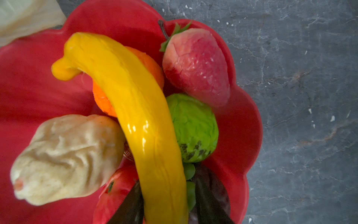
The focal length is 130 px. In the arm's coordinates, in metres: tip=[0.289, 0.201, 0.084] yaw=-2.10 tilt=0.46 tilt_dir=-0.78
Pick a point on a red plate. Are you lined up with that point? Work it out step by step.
Red plate: at (29, 87)
Where the gripper would land: (163, 150)
Error right in the picture ≈ -0.121 m
Error up in the picture ≈ 0.070 m
Picture right, in the arm's axes = (cos(yaw), sin(yaw)) = (cos(-2.10), sin(-2.10)) = (-0.505, -0.863)
Picture up, in the arm's axes = (-sin(yaw), cos(yaw)) = (0.863, -0.505)
Move = error right × picture right + error up × picture up = -0.121 × (-0.505, -0.863) + 0.070 × (0.863, -0.505) = (0.122, 0.069) m
Target = tip + move = (0.289, 0.201) + (0.122, 0.069) = (0.411, 0.270) m
Distance to move = √(0.122² + 0.069²) = 0.140 m
Lined up (within 0.02 m)? 0.140 ≥ 0.02, so no
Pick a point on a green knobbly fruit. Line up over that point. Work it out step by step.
Green knobbly fruit: at (193, 128)
Where the gripper would land: (163, 150)
Error right in the picture ≈ 0.020 m
Error up in the picture ≈ 0.037 m
Picture right, in the arm's axes = (cos(yaw), sin(yaw)) = (cos(-2.10), sin(-2.10)) = (-0.505, -0.863)
Picture up, in the arm's axes = (-sin(yaw), cos(yaw)) = (0.863, -0.505)
Move = error right × picture right + error up × picture up = 0.020 × (-0.505, -0.863) + 0.037 × (0.863, -0.505) = (0.022, -0.036) m
Target = tip + move = (0.289, 0.201) + (0.022, -0.036) = (0.311, 0.165) m
Distance to move = √(0.022² + (-0.036)²) = 0.042 m
Already lined up (within 0.02 m)? 0.042 ≥ 0.02, so no
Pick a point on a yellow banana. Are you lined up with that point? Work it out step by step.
Yellow banana: at (135, 116)
Where the gripper would land: (163, 150)
Error right in the picture ≈ -0.022 m
Error up in the picture ≈ 0.049 m
Picture right, in the arm's axes = (cos(yaw), sin(yaw)) = (cos(-2.10), sin(-2.10)) = (-0.505, -0.863)
Picture up, in the arm's axes = (-sin(yaw), cos(yaw)) = (0.863, -0.505)
Move = error right × picture right + error up × picture up = -0.022 × (-0.505, -0.863) + 0.049 × (0.863, -0.505) = (0.053, -0.006) m
Target = tip + move = (0.289, 0.201) + (0.053, -0.006) = (0.342, 0.195) m
Distance to move = √(0.053² + (-0.006)²) = 0.053 m
Lined up (within 0.02 m)? 0.053 ≥ 0.02, so no
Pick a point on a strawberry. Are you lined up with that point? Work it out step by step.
Strawberry: at (195, 65)
Where the gripper would land: (163, 150)
Error right in the picture ≈ 0.019 m
Error up in the picture ≈ 0.083 m
Picture right, in the arm's axes = (cos(yaw), sin(yaw)) = (cos(-2.10), sin(-2.10)) = (-0.505, -0.863)
Picture up, in the arm's axes = (-sin(yaw), cos(yaw)) = (0.863, -0.505)
Move = error right × picture right + error up × picture up = 0.019 × (-0.505, -0.863) + 0.083 × (0.863, -0.505) = (0.062, -0.058) m
Target = tip + move = (0.289, 0.201) + (0.062, -0.058) = (0.351, 0.143) m
Distance to move = √(0.062² + (-0.058)²) = 0.085 m
Lined up (within 0.02 m)? 0.085 ≥ 0.02, so no
